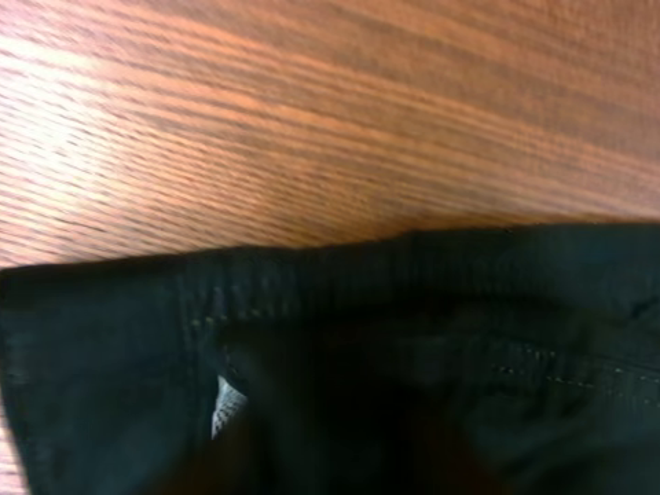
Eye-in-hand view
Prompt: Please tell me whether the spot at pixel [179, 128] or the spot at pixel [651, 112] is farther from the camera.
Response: spot at pixel [651, 112]

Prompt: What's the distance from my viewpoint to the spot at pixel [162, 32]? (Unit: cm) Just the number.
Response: 11.4

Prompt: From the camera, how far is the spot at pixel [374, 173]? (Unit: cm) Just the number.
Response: 12.8

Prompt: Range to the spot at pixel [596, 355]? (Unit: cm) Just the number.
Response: 14.2

